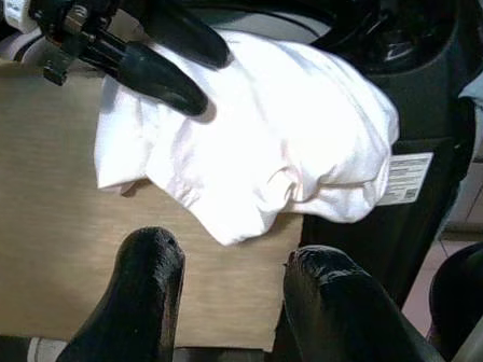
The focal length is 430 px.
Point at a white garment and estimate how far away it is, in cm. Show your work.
Location: (299, 133)
Opposite edges: (101, 113), (387, 167)
Apparent size = √((387 − 101)² + (167 − 113)²) = 291 px
Real size ≈ 19.5 cm
Depth = focal length × real size / apparent size = 430 × 19.5 / 291 = 28.8 cm
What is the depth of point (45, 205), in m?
0.351
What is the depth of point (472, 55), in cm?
29.7
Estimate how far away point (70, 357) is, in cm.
6.1
